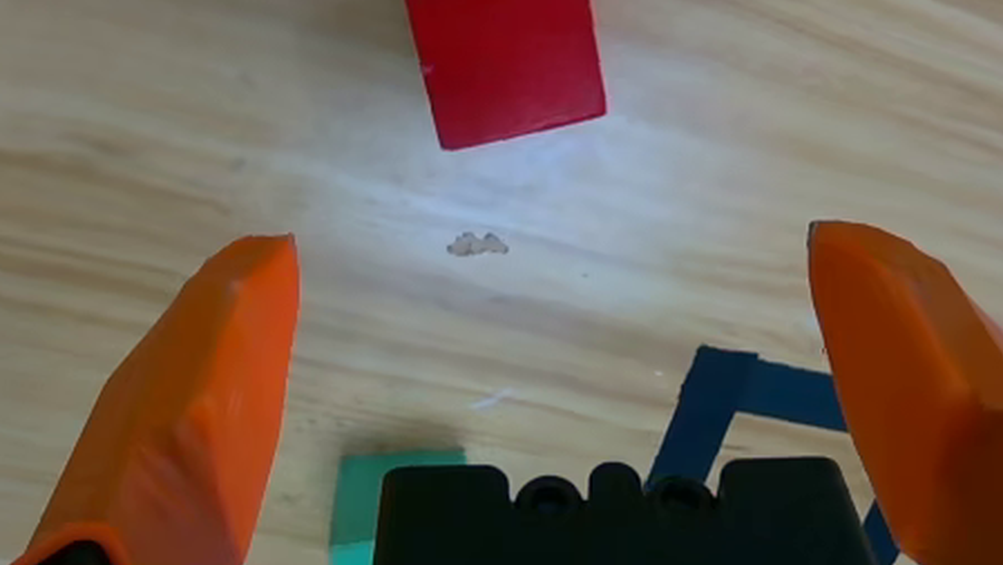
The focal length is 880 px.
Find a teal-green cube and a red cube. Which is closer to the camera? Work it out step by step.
Teal-green cube: at (360, 510), depth ≈ 26.0 cm
Red cube: at (503, 39), depth ≈ 19.8 cm
Compare the depths: 19.8 < 26.0
Answer: red cube
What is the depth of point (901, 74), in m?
0.249
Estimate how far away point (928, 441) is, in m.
0.101
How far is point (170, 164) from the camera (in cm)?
24.2
